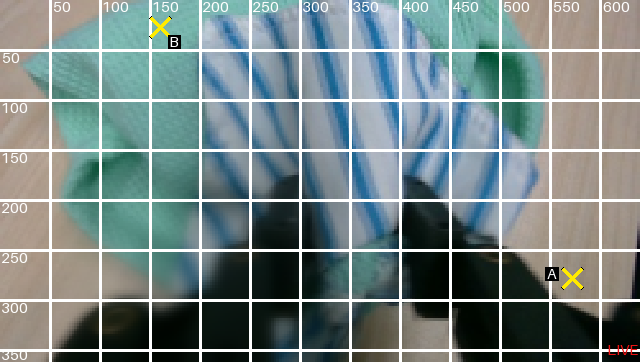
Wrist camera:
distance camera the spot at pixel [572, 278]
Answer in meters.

approximately 0.115 metres

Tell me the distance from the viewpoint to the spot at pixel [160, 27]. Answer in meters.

approximately 0.096 metres

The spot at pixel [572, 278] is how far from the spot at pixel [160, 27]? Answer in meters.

approximately 0.159 metres

